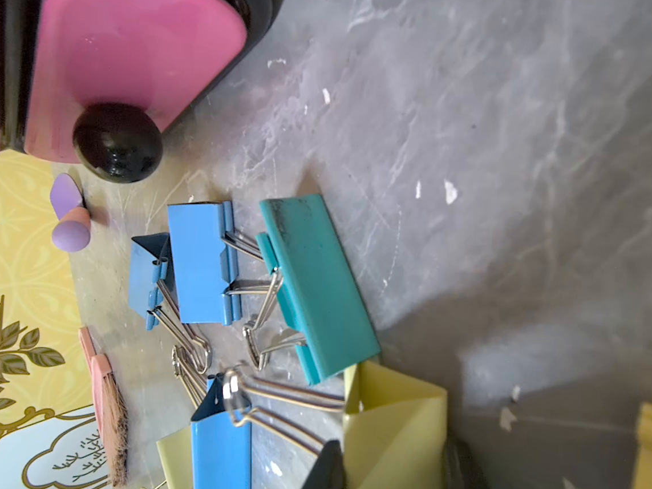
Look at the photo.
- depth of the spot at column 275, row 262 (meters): 0.13
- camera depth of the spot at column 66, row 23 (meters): 0.12
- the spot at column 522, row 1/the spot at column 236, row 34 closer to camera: spot at column 522, row 1
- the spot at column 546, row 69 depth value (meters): 0.07
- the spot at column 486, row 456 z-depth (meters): 0.09
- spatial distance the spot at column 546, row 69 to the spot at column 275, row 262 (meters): 0.09
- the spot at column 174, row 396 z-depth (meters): 0.29
